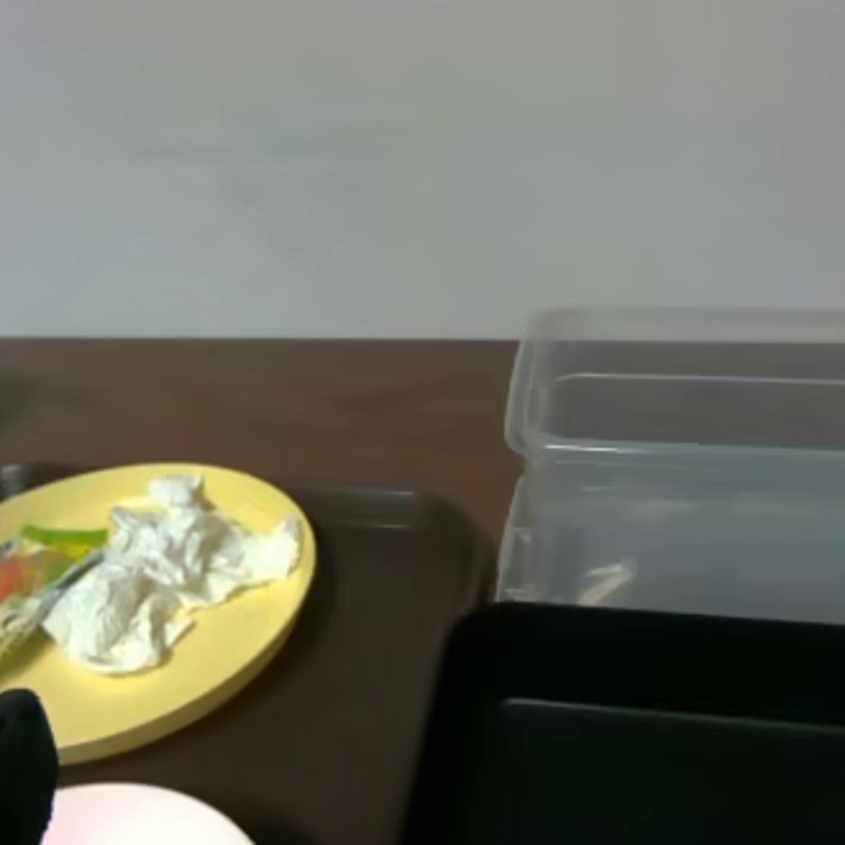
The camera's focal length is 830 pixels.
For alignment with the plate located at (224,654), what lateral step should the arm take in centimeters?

8.9 cm to the left

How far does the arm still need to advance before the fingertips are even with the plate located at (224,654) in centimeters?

19.4 cm

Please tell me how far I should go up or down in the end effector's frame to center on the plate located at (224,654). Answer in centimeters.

13.6 cm down

